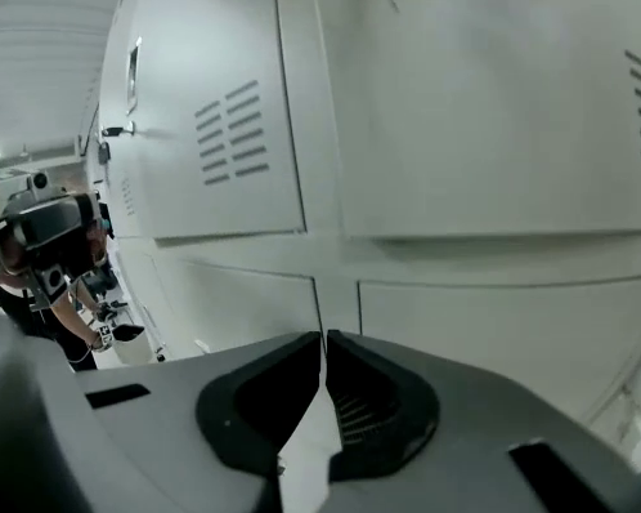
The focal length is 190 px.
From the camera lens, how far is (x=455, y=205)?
0.228 ft

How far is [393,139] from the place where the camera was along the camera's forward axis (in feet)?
0.22

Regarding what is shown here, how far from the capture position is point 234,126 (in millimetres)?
108

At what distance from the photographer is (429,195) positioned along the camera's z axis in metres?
0.07

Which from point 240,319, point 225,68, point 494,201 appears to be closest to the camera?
point 494,201

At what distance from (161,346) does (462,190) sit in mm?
688

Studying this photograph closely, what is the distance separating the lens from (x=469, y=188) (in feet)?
0.21

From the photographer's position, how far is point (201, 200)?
146mm

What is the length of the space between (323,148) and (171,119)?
15.8 centimetres

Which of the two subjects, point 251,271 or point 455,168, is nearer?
point 455,168

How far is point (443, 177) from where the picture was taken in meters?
0.07

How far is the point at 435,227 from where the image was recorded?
7.6 centimetres

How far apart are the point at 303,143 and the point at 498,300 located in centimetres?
14.2

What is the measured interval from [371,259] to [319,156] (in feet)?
0.21

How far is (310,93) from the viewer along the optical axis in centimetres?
8.4

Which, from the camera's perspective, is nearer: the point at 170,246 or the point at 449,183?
the point at 449,183

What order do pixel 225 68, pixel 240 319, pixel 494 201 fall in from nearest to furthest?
pixel 494 201 < pixel 225 68 < pixel 240 319

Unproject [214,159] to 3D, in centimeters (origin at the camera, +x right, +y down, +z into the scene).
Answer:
(-8.0, -7.1, 12.5)

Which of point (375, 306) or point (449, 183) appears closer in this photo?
point (449, 183)

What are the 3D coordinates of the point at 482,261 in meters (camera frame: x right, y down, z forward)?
(0.081, 0.004, 0.081)

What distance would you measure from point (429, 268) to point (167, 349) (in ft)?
2.14

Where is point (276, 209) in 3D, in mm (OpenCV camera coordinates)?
(-29, -30, 121)

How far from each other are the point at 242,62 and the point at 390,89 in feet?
0.34
